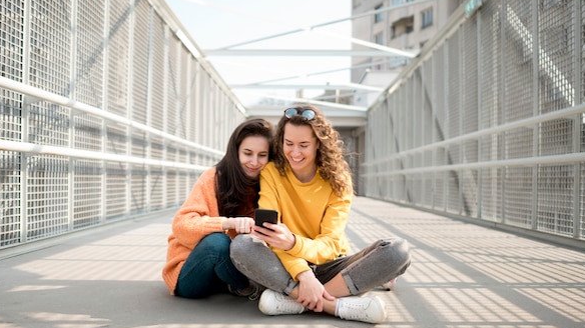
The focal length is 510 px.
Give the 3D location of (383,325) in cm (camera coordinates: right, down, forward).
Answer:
(34, 61, 192)

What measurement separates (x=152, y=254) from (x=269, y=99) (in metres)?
14.9

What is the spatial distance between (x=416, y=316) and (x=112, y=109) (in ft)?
13.2

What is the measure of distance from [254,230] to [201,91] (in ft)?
27.3

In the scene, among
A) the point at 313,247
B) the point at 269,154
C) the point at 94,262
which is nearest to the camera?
the point at 313,247

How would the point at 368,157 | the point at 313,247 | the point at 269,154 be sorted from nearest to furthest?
the point at 313,247, the point at 269,154, the point at 368,157

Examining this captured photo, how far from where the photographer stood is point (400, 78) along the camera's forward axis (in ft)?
38.3

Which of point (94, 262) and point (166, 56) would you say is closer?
point (94, 262)

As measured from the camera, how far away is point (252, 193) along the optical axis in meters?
2.41

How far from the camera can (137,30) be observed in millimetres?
5906

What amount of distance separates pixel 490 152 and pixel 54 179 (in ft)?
15.2

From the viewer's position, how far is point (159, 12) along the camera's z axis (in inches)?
269

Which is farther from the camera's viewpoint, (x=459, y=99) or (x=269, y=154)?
(x=459, y=99)

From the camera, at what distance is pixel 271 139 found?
2427 mm

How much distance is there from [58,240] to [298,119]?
2.58 meters

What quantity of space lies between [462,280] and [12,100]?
9.63ft

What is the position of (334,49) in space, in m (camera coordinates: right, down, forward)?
(0.86, -2.37, 10.56)

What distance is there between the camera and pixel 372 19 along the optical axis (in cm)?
3218

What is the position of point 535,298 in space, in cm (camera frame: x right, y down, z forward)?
(110, 61, 232)

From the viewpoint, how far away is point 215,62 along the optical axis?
10.5m

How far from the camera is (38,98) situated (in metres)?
3.34

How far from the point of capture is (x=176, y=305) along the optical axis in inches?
84.6

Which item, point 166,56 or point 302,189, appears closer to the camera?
point 302,189
